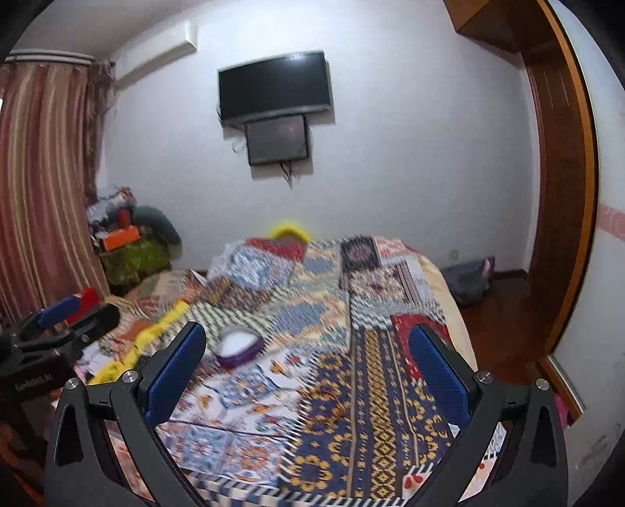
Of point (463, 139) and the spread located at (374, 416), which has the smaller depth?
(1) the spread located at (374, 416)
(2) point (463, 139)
1

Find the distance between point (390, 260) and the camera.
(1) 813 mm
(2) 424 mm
1

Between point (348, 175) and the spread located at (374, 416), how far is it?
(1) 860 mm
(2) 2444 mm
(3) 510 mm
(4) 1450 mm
4

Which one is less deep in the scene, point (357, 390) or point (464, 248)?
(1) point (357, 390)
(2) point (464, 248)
1

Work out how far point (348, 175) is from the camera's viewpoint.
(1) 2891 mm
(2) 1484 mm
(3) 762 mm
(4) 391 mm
2

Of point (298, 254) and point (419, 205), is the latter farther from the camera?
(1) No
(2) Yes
2

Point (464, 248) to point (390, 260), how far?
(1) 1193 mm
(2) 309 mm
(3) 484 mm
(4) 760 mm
1

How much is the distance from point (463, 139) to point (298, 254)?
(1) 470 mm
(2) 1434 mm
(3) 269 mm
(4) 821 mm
2

